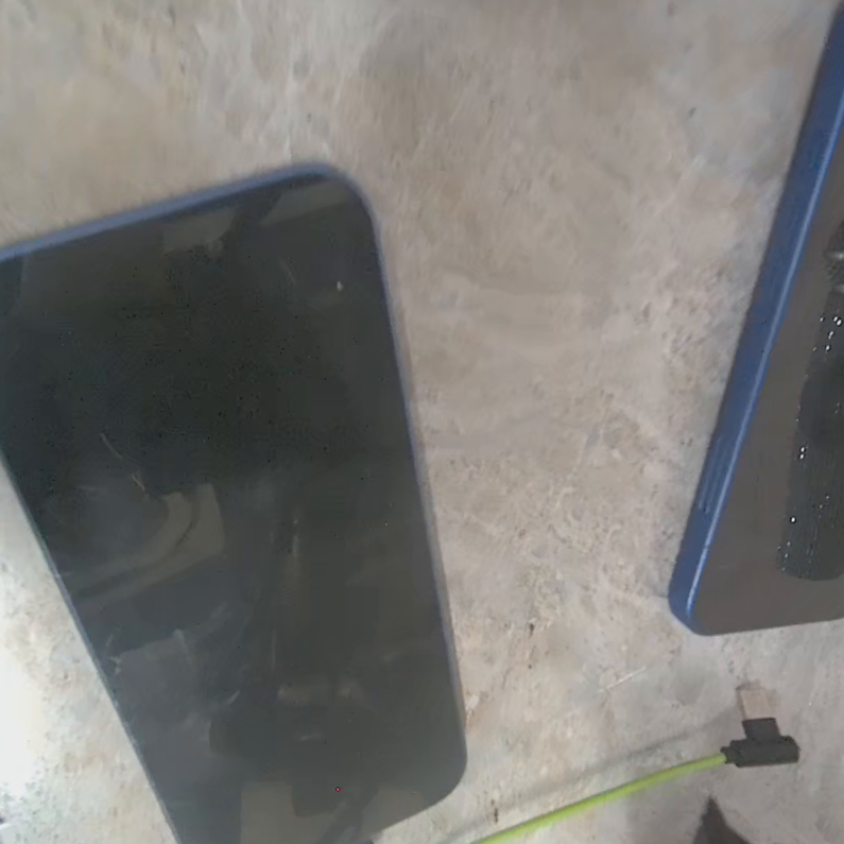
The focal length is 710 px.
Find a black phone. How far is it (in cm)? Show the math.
Position in the image: (177, 352)
Edge pixels: (61, 588), (423, 485)
Span in pixels = sqrt((423 - 61)^2 + (588 - 485)^2) = 376 px
Real span: about 6.9 cm
Distance = focal length * real span / span in pixels = 710 * 6.9 / 376 = 13.0 cm
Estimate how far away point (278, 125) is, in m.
0.12
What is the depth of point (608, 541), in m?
0.17
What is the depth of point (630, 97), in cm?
13.7
